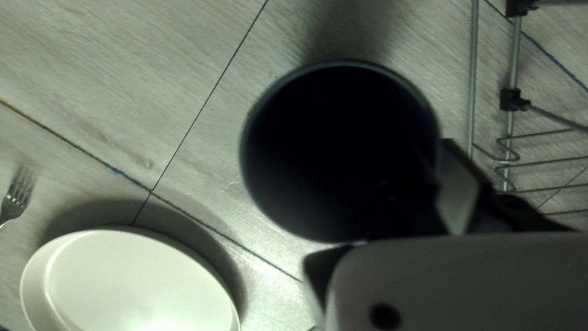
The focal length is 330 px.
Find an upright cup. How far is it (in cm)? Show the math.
Location: (260, 203)
Opposite edges: (240, 156), (440, 146)
Size in pixels = √((440 - 240)² + (156 - 146)²) = 200 px
Actual size ≈ 8.3 cm
Depth = focal length · actual size / size in pixels = 330 · 8.3 / 200 = 13.7 cm
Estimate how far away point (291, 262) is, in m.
0.35
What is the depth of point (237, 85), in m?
0.28
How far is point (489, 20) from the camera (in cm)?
24.7
